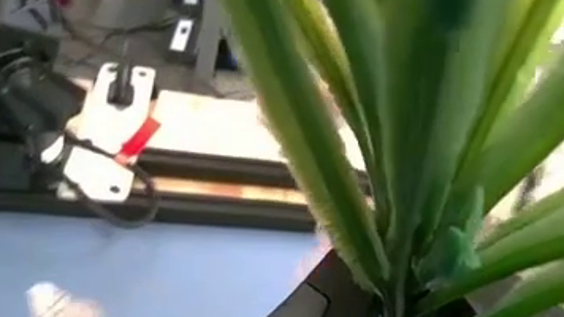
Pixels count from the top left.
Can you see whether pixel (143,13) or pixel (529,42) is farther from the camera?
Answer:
pixel (143,13)
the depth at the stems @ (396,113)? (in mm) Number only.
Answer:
69
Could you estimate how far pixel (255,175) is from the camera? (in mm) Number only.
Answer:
471
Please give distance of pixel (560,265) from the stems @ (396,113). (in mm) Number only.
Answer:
30
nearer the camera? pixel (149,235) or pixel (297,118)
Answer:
pixel (297,118)
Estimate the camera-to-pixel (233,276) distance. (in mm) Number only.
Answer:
409
